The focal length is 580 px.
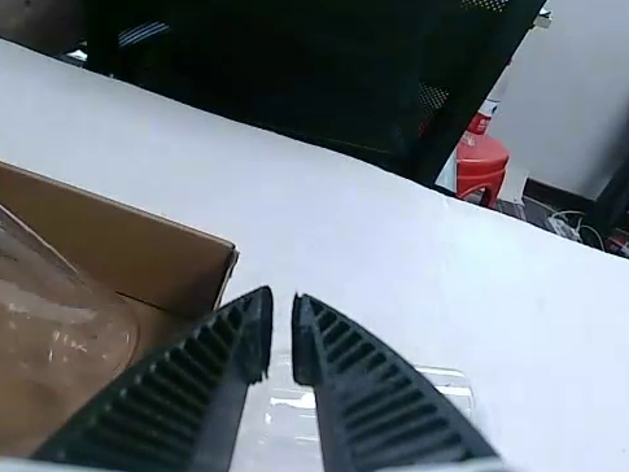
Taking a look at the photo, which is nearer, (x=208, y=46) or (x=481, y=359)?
(x=481, y=359)

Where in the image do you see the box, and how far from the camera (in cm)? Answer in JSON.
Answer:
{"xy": [140, 240], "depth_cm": 26.5}

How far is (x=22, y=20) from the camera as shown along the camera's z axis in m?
1.108

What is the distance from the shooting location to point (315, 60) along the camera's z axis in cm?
55.9

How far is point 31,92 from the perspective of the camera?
0.413 metres

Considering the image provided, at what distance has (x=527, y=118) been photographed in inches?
69.51

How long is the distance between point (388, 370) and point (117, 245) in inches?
7.78

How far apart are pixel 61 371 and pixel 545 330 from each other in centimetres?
27.8

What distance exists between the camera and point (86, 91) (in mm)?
437

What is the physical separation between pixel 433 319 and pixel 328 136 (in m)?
0.327

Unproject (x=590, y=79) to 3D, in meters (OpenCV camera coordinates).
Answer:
(0.785, -0.445, 1.669)

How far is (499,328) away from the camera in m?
0.355

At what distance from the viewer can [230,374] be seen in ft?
0.358

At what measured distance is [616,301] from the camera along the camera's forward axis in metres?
0.415

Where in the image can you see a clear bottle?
(296, 441)

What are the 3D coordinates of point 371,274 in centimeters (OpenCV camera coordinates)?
(3.5, 2.4, 36.2)

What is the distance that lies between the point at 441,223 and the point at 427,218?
1.1 cm

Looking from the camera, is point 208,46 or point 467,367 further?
point 208,46

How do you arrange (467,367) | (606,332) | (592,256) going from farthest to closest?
(592,256) > (606,332) > (467,367)
